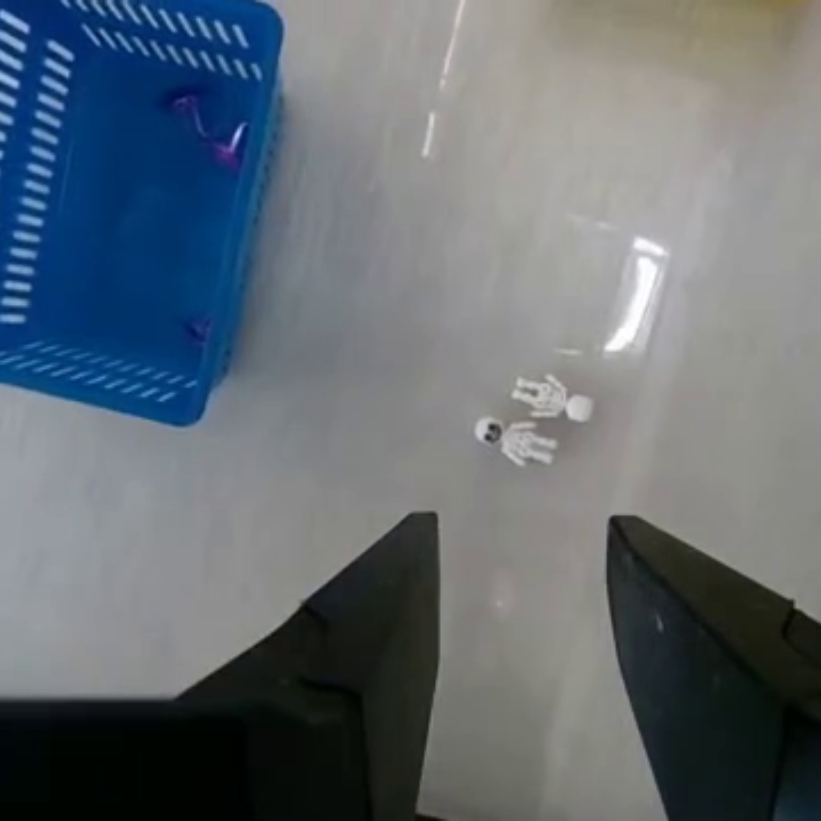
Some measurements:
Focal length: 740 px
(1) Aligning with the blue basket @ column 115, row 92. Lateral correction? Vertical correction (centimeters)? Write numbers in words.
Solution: Left sixteen centimetres / up eight centimetres.
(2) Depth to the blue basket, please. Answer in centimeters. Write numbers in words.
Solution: Thirty-one centimetres.
